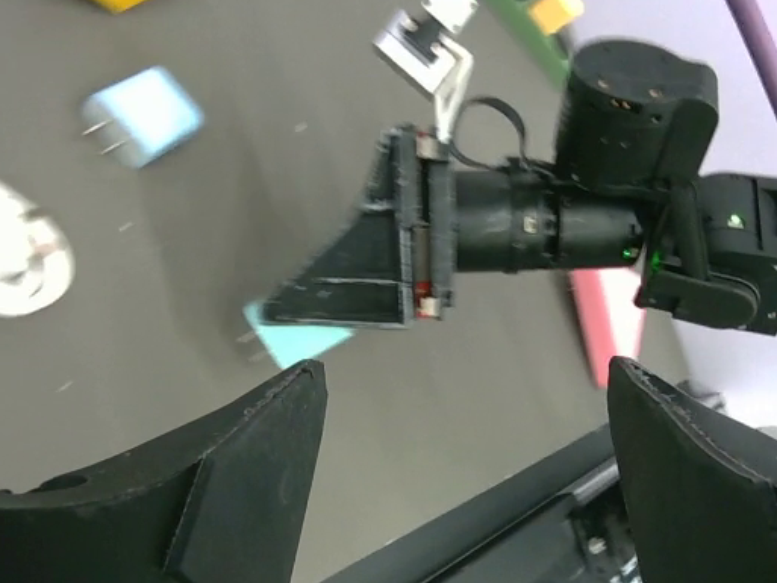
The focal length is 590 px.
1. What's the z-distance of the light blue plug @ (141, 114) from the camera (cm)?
32.5 cm
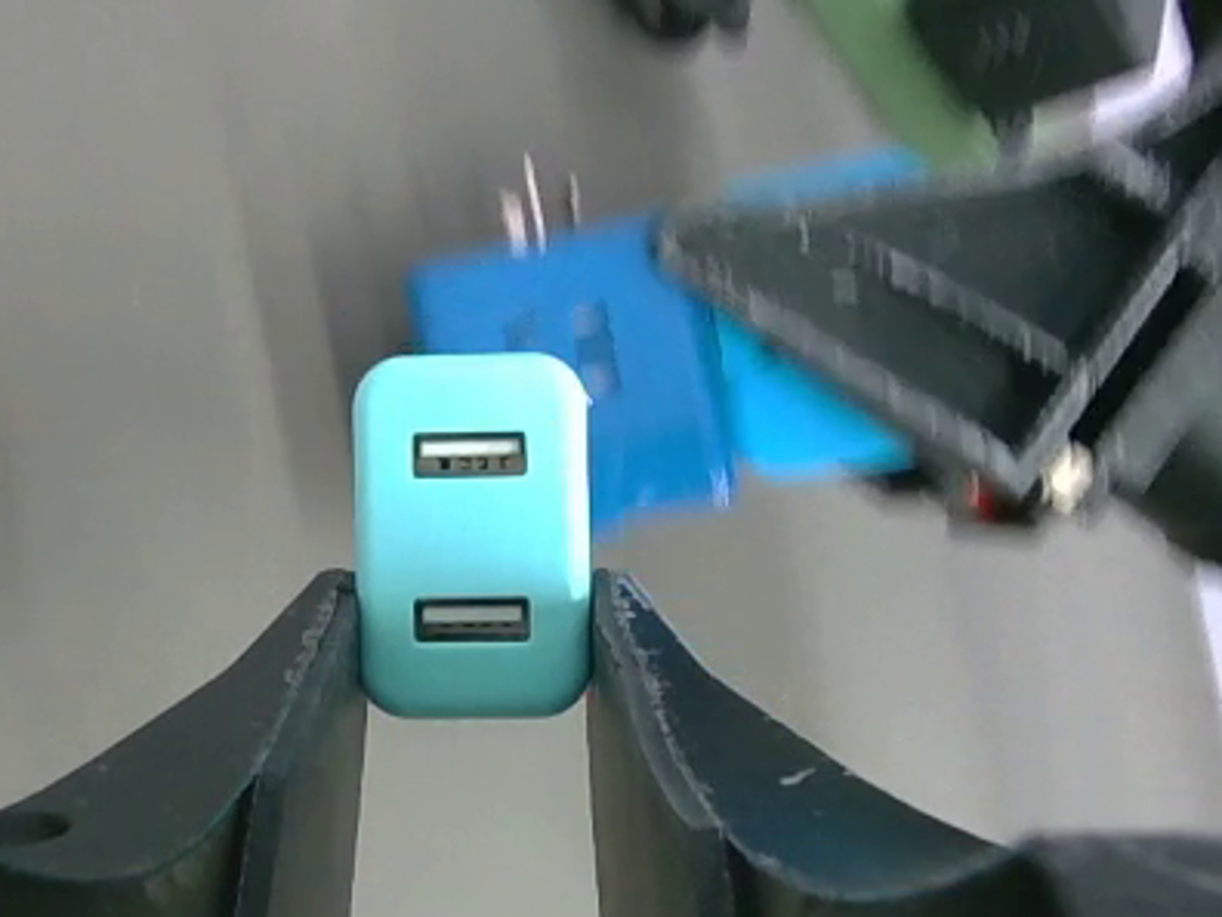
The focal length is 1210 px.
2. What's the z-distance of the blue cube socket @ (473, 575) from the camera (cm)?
12.8 cm
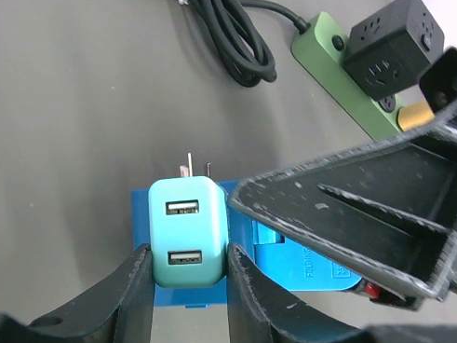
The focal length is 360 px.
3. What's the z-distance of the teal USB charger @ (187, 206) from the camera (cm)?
12.9 cm
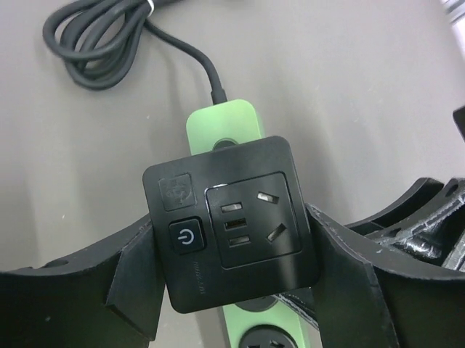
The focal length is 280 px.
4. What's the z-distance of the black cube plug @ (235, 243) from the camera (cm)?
10.6 cm
